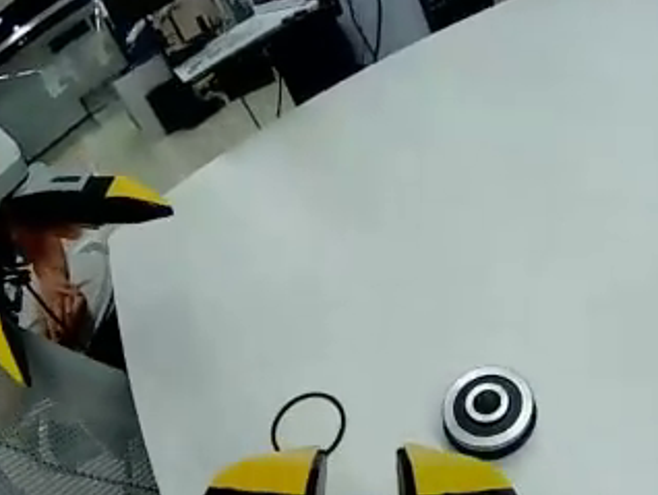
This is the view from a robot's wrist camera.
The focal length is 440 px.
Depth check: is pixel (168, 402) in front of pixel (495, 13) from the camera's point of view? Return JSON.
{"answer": true}
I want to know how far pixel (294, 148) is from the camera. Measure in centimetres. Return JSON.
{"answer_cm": 50.8}
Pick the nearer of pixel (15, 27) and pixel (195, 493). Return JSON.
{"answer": "pixel (195, 493)"}
